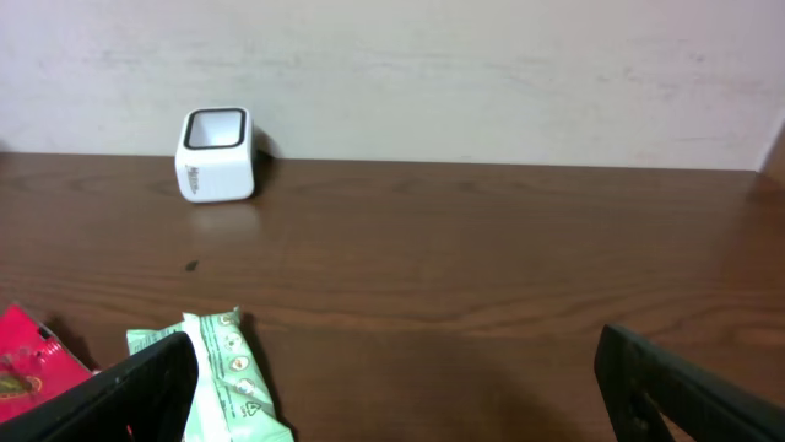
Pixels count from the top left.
Can you tell how far the packet located at (233, 411) is from the camera? A rough figure will do.
As far as I can tell, the packet located at (233, 411) is 23 cm from the camera.
How far left or right of the fingertips is the packet located at (233, 411)? A rough figure will do.
With respect to the gripper tips, the lateral displacement of the packet located at (233, 411) is 9 cm to the left.
How should the TCP move vertically in its camera image, up or down, to point straight at the packet located at (233, 411)?
Judging by the wrist camera, the tool tip reaches alignment with the packet located at (233, 411) by moving down.
